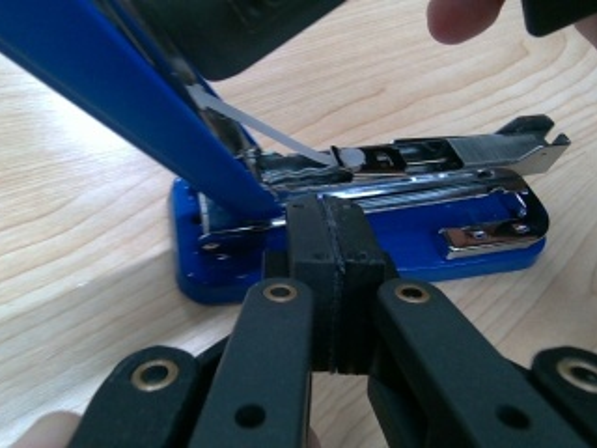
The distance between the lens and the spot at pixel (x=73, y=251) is 4.9 in.
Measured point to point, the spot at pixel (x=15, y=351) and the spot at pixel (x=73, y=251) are 1.3 in apart.
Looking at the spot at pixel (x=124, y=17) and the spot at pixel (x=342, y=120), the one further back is the spot at pixel (x=342, y=120).
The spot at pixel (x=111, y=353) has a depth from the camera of 4.3 in.
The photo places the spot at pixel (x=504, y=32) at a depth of 11.1 in.
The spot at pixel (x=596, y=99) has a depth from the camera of 9.6 in.
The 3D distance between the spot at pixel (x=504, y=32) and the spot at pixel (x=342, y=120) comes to 6.8 in.
